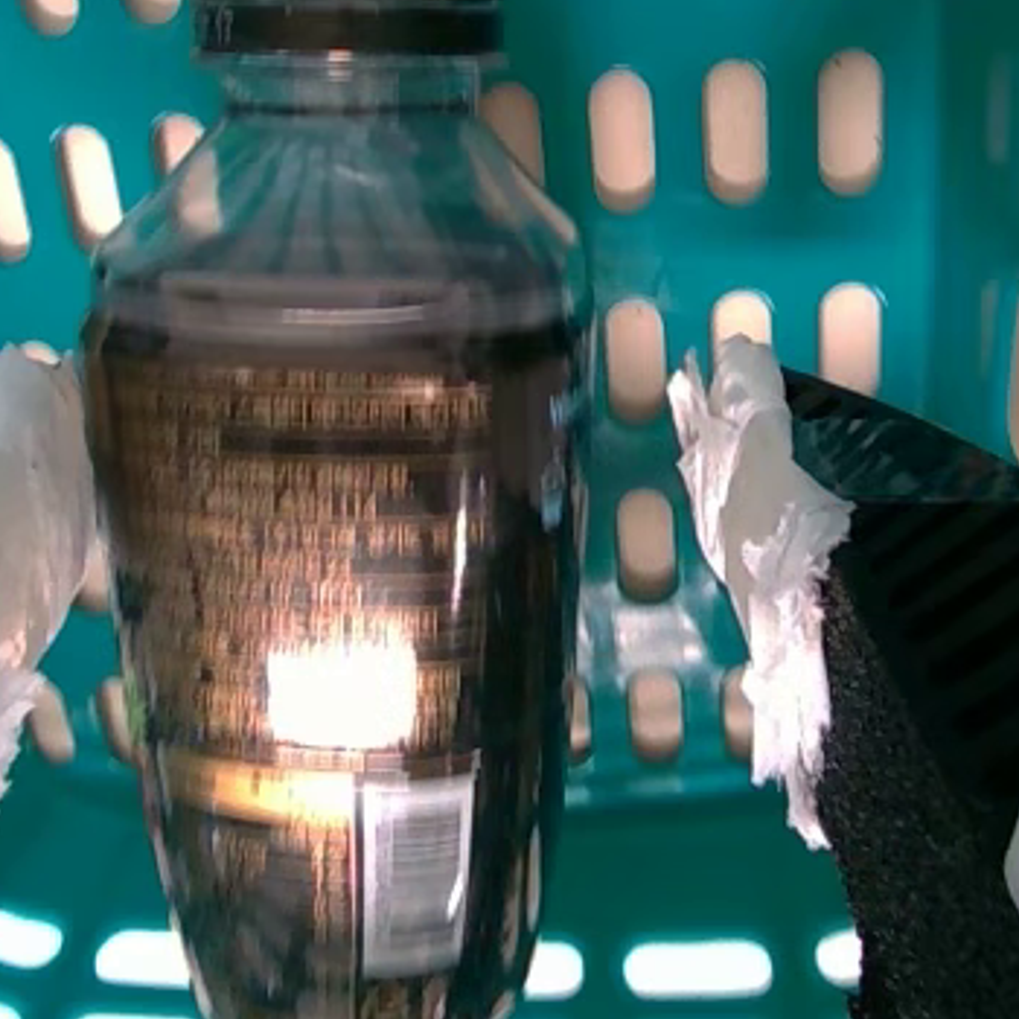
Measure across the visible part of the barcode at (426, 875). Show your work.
Real size: about 1.4 cm
Opposite edges: (366, 874), (467, 877)
Size in the image = sqrt((467 - 366)^2 + (877 - 874)^2) = 101 px
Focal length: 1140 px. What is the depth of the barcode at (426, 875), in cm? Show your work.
Distance = focal length * real size / size in the image = 1140 * 1.4 / 101 = 15.8 cm
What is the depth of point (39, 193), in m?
0.202
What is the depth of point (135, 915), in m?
0.227
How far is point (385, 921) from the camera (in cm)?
15.6
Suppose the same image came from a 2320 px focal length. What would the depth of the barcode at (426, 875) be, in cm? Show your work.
Distance = focal length * real size / size in the image = 2320 * 1.4 / 101 = 32.2 cm
